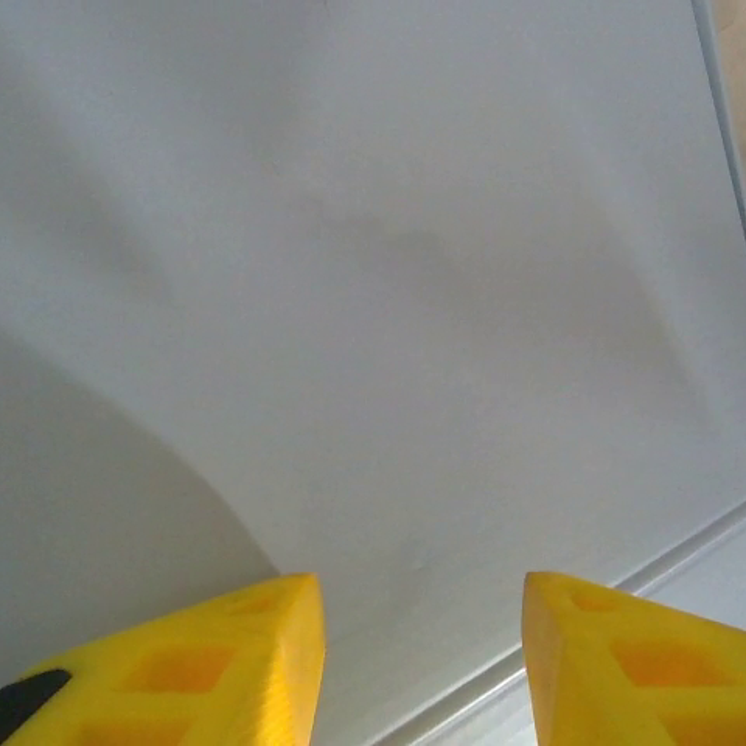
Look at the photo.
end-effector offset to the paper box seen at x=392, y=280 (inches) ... left by 0.2; up by 1.3; forward by 2.4
